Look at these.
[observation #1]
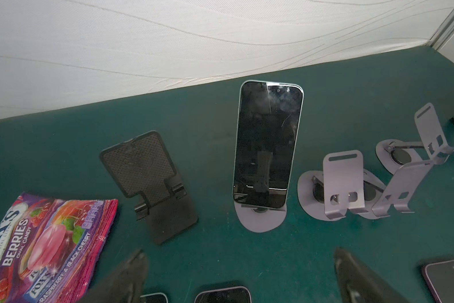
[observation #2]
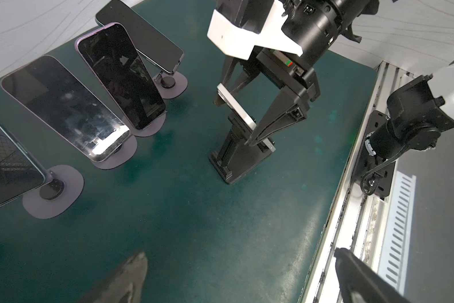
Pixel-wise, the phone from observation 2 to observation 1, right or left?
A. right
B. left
A
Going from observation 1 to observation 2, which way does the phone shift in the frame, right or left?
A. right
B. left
B
